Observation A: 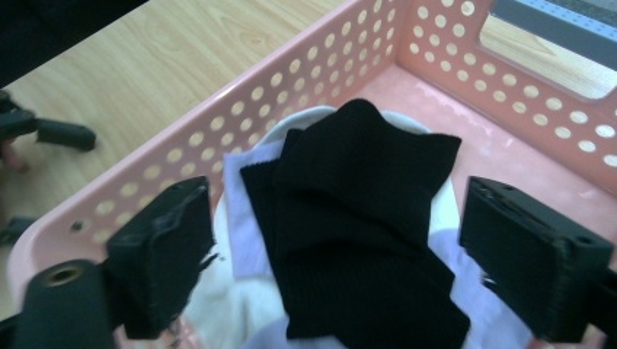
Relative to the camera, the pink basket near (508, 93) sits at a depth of 8in.
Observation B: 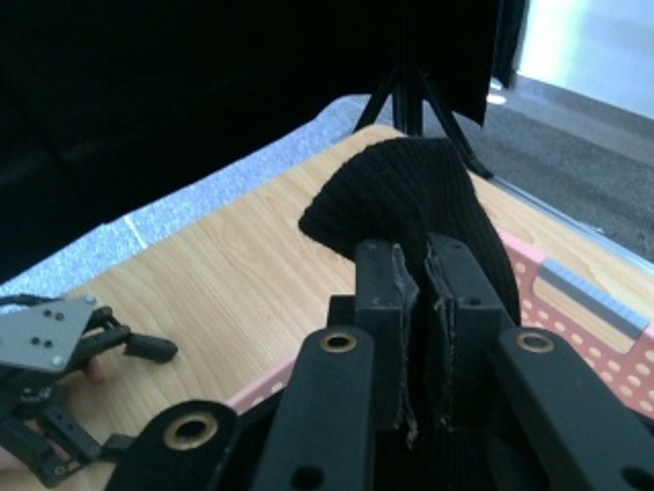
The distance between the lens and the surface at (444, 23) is 48in.
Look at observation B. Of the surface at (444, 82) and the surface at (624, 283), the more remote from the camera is the surface at (444, 82).
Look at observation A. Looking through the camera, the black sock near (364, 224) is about 7in away.
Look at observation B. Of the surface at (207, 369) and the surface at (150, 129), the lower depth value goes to the surface at (207, 369).
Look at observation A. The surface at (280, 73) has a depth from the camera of 8in.
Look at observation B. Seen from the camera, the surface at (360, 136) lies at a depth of 24in.
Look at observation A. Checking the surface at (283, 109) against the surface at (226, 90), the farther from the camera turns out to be the surface at (283, 109).
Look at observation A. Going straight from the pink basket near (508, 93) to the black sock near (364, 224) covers 5in.
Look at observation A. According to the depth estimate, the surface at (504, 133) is 9in from the camera.
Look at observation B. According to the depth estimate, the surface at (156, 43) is 43in from the camera.
